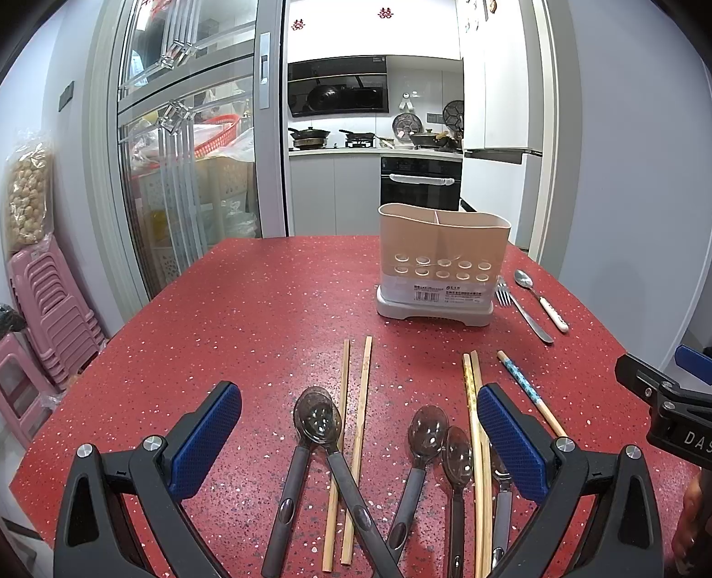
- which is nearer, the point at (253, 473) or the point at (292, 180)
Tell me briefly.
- Looks like the point at (253, 473).
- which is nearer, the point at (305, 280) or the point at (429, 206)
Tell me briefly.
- Looks like the point at (305, 280).
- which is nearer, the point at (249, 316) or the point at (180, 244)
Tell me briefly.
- Looks like the point at (249, 316).
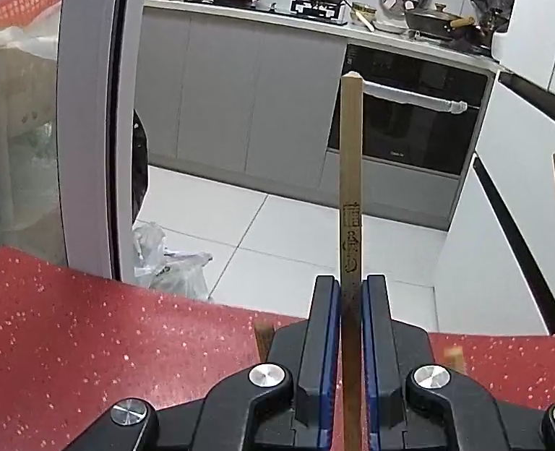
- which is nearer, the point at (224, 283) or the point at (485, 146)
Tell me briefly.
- Looks like the point at (485, 146).
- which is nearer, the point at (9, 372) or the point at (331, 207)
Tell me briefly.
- Looks like the point at (9, 372).
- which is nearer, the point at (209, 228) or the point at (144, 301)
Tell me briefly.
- Looks like the point at (144, 301).
